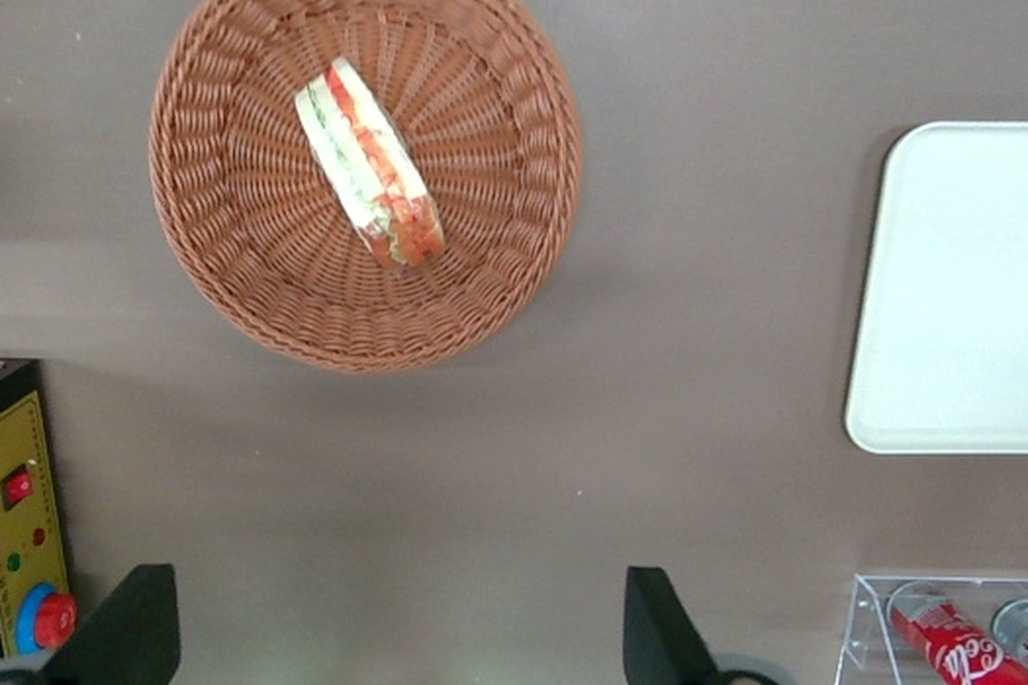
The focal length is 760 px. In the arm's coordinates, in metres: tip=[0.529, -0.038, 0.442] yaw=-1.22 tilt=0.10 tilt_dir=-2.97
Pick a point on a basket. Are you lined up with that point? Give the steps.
Basket: pixel (451, 55)
Going straight down, the gripper lands at: (454, 256)
Offset right in the picture: about -0.001 m
Offset up in the picture: about 0.144 m
Picture right, in the arm's axes = (cos(yaw), sin(yaw)) = (cos(-1.22), sin(-1.22)) = (0.344, -0.939)
Picture up, in the arm's axes = (-sin(yaw), cos(yaw)) = (0.939, 0.344)
Move = offset right * picture right + offset up * picture up = -0.001 * (0.344, -0.939) + 0.144 * (0.939, 0.344) = (0.135, 0.050) m
Goal = tip + move = (0.529, -0.038) + (0.135, 0.050) = (0.664, 0.012) m
Distance to move = sqrt(0.135^2 + 0.050^2) = 0.144 m
Lined up (within 0.02 m)? 0.144 >= 0.02, so no
